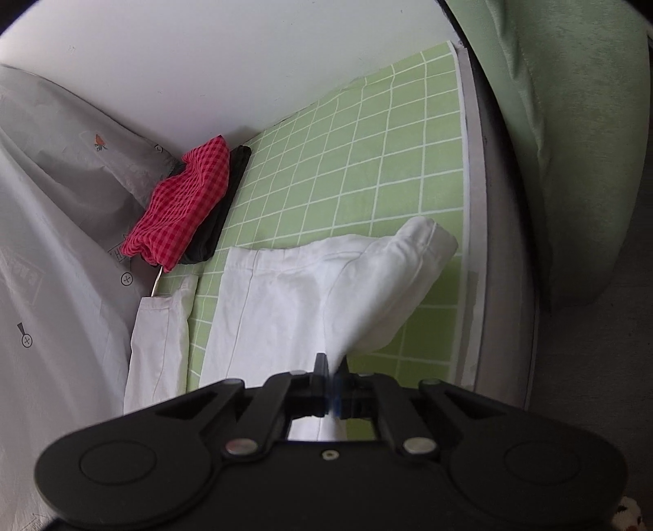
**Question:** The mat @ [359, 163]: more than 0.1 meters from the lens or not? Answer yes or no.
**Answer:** Yes

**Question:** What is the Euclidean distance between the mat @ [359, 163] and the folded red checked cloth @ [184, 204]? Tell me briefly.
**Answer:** Somewhere around 0.309 meters.

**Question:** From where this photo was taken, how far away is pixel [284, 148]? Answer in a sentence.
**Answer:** That's 0.422 meters.

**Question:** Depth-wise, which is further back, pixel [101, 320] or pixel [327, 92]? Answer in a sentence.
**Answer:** My answer is pixel [101, 320].

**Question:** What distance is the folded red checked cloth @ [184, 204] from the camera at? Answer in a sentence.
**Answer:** It's about 0.443 meters away.

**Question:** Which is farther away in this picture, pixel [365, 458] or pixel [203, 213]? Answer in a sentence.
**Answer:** That would be pixel [203, 213].

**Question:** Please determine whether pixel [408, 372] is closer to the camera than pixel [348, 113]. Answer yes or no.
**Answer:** Yes

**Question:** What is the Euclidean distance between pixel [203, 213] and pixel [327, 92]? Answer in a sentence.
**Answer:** It's about 0.265 meters.

